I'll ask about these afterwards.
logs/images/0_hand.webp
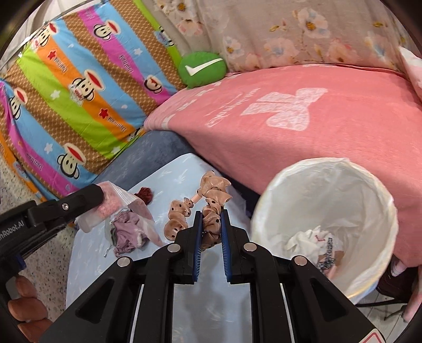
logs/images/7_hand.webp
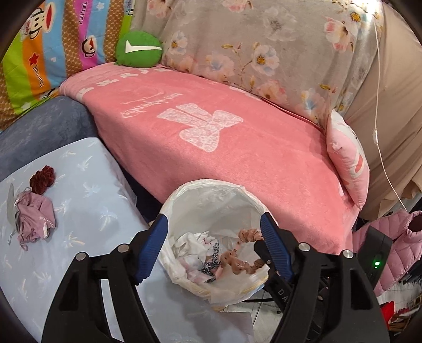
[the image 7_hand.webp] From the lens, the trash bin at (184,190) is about 32.8 centimetres away.
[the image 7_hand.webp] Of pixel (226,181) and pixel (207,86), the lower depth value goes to pixel (226,181).
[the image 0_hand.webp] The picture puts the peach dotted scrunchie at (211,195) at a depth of 12.8 centimetres.
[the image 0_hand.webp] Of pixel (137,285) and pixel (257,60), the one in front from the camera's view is pixel (137,285).
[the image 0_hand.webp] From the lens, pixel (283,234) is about 34.3 centimetres away.
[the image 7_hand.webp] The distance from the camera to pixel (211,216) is 44.1 centimetres.
